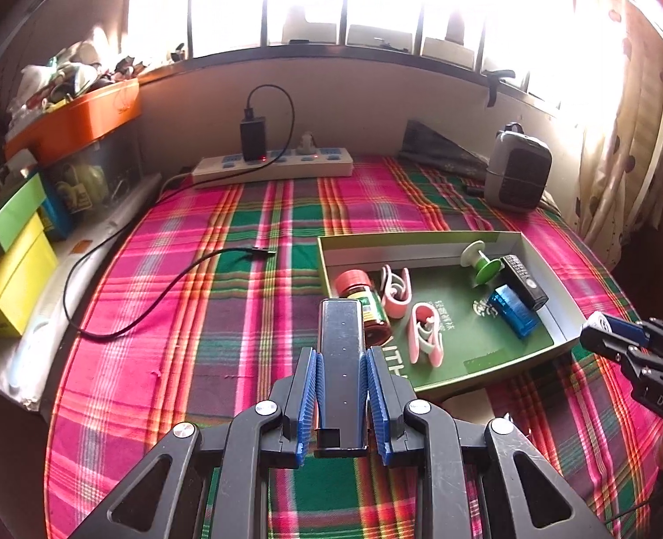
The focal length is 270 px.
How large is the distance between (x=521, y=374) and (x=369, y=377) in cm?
16.7

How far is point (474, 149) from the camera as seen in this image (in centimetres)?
49.2

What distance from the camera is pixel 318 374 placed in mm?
111

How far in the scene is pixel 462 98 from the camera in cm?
42.1

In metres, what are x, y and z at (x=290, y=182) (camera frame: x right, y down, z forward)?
(-0.062, -0.132, 0.397)

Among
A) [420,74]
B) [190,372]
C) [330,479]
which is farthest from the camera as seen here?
[420,74]

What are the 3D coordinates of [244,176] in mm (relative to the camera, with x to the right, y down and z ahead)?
(-135, -145, 391)

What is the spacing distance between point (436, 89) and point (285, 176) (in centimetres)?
34.0

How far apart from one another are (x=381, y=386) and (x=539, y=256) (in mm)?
269

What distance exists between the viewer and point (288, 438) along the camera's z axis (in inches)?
2.68

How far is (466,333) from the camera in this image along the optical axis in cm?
20.5

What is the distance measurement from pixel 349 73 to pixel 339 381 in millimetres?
492

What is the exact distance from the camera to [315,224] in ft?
1.012

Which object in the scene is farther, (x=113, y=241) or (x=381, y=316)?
(x=113, y=241)

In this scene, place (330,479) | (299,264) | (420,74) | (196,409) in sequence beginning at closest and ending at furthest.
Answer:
(330,479)
(196,409)
(299,264)
(420,74)

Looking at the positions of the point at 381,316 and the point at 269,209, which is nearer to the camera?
the point at 381,316

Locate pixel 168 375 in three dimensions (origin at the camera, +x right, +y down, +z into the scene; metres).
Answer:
(-0.124, 0.078, 0.168)

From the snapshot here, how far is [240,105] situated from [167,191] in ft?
0.658

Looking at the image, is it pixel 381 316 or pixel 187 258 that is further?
pixel 187 258

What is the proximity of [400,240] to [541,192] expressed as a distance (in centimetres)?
32.2

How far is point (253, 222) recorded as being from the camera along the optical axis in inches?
12.26

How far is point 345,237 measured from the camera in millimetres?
239

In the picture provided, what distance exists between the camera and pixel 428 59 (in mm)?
375
